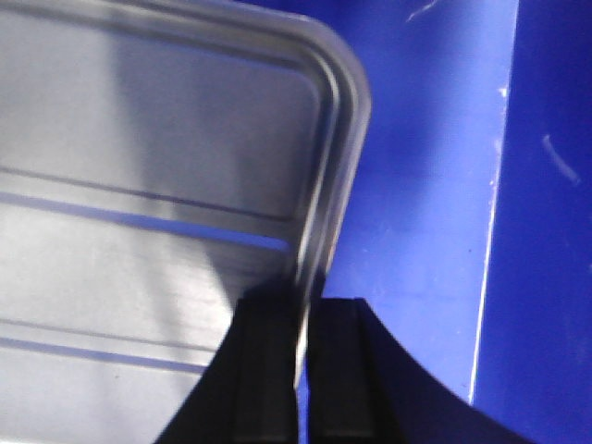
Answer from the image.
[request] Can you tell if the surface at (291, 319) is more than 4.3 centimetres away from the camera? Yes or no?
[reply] Yes
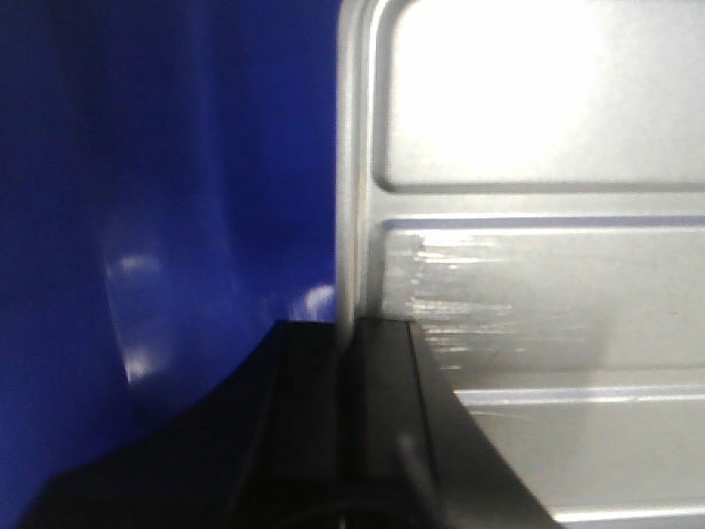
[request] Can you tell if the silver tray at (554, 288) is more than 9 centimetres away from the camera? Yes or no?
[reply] Yes
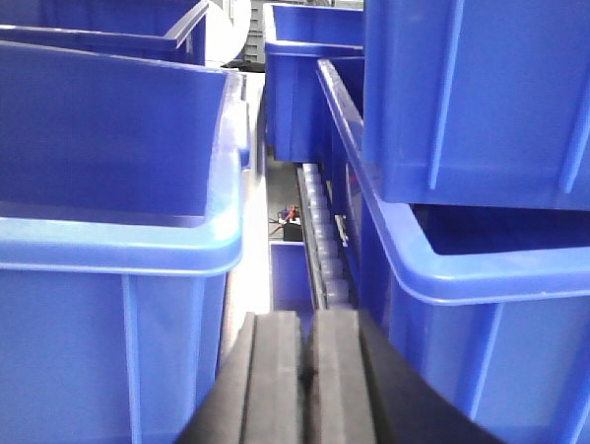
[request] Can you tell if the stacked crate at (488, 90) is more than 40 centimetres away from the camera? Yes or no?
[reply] No
